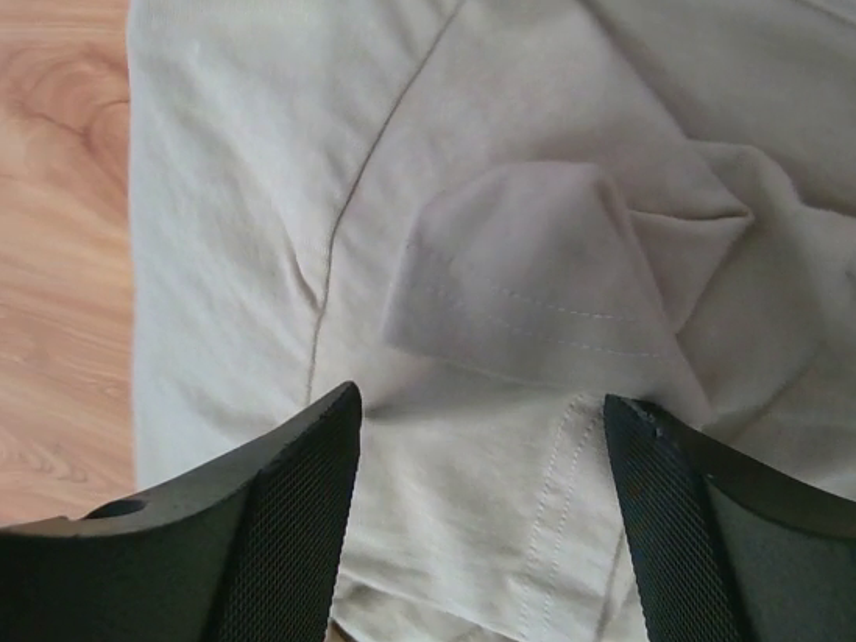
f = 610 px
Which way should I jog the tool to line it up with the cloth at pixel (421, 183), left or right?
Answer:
Left!
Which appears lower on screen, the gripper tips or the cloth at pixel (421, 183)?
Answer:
The gripper tips are lower in the picture.
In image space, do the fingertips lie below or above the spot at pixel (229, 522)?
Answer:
The fingertips appear above the spot at pixel (229, 522) in the photo.
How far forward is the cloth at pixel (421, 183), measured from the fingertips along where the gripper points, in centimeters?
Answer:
About 3.3 centimeters along the axis.
